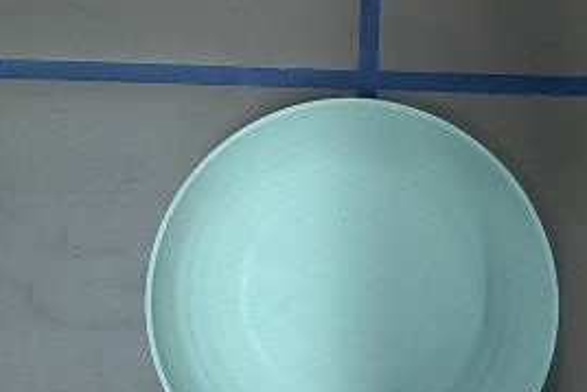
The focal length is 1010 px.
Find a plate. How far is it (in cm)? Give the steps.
Location: (353, 305)
Endpoints: (147, 304), (557, 304)
Span in the image = 557 - 147 = 410 px
True span ≈ 20.0 cm
Distance from the camera = focal length × true span / span in the image = 1010 × 20.0 / 410 = 49.3 cm
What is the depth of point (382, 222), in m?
0.516
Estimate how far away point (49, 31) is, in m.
0.524
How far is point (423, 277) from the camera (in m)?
0.515
